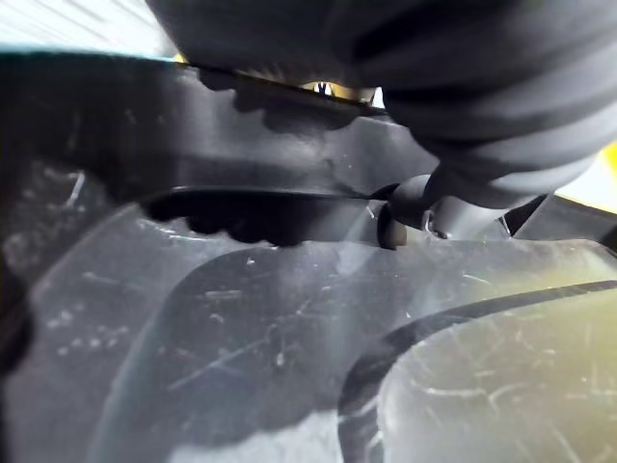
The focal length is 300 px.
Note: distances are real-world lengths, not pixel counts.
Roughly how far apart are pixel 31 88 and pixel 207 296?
0.232 feet

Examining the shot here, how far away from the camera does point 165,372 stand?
8.0 centimetres

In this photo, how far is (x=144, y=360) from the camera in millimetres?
81

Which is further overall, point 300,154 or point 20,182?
point 300,154

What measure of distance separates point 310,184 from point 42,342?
97 mm

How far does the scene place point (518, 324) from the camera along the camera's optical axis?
117 millimetres

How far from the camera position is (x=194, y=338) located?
0.089 metres

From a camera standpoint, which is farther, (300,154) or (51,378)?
(300,154)

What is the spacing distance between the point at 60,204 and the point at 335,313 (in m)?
0.090

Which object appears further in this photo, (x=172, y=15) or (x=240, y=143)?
(x=240, y=143)

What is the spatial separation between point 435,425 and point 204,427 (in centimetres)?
6.2

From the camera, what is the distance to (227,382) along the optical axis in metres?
0.083

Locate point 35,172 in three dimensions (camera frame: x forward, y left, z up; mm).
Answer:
(80, 74, 20)

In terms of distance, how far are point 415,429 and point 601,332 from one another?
0.308ft

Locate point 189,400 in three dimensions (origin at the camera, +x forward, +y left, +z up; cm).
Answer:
(7.7, 3.2, -3.9)

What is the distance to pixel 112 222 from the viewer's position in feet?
0.336

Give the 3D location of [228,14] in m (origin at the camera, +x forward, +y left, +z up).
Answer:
(0.074, 0.021, 0.057)

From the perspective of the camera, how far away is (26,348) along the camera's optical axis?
0.073m

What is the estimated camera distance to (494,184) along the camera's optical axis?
69mm

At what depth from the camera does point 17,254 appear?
0.077 m

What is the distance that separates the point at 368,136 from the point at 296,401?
0.095 m
